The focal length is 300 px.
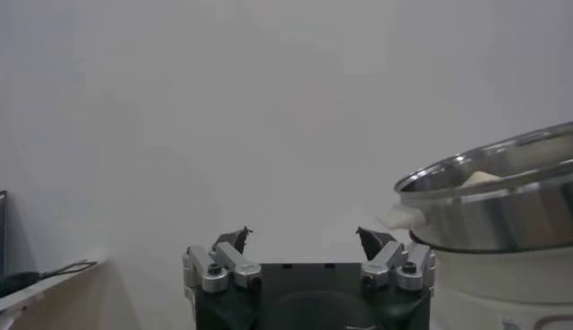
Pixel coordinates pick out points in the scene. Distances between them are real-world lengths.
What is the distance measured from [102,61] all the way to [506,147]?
33.46 inches

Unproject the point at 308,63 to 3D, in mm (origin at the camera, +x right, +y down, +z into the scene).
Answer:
(49, -248, 709)

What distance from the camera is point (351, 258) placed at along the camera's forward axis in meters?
0.73

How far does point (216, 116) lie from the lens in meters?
0.70

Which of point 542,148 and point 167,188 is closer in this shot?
point 542,148

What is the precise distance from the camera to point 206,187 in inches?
28.03

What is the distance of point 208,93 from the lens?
70.2cm

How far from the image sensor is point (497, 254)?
0.933 ft

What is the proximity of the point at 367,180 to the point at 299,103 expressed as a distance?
0.25 meters

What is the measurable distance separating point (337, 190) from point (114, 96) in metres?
0.58

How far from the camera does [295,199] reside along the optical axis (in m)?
0.72

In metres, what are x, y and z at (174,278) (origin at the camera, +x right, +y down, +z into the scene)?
(-0.279, 0.274, 0.719)

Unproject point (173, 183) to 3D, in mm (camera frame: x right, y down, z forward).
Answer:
(-277, 41, 710)

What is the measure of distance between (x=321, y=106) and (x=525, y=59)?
56.6cm

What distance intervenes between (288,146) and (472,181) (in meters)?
0.41

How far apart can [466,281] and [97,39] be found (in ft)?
2.83

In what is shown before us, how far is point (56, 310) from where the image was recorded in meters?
0.70

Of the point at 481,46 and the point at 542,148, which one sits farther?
the point at 481,46

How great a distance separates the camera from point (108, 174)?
2.328 ft

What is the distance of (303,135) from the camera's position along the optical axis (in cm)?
71.5

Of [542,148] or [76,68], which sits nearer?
[542,148]
